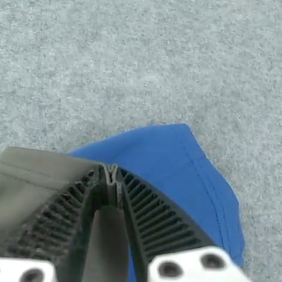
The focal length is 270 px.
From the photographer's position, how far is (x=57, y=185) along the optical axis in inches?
6.35

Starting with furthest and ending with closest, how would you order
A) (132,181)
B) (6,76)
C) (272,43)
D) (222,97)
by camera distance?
1. (272,43)
2. (222,97)
3. (6,76)
4. (132,181)

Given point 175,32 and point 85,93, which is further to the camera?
point 175,32

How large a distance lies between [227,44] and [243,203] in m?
0.197

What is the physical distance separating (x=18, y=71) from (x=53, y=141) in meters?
0.081

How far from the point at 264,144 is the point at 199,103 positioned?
0.285ft

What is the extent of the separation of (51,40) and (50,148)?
0.120 m

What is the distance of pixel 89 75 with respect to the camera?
28.7cm

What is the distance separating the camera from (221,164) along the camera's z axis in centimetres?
29.7

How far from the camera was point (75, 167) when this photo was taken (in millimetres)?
160

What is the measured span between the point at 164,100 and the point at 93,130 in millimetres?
89

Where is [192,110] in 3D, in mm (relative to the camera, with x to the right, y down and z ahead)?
(58, -34, 309)

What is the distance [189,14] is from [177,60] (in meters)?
0.074

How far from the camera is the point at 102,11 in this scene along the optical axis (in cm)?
31.8

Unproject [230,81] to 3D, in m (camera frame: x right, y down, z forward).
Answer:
(0.108, -0.072, 0.335)

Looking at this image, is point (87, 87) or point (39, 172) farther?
point (87, 87)

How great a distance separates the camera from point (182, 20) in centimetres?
34.7

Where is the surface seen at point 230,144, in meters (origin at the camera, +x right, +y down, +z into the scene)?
(0.098, 0.004, 0.307)

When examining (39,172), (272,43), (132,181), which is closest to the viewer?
(132,181)

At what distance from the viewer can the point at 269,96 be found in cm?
34.4

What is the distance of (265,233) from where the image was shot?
285 millimetres

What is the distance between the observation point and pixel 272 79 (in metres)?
0.354

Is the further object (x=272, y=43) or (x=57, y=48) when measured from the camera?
(x=272, y=43)
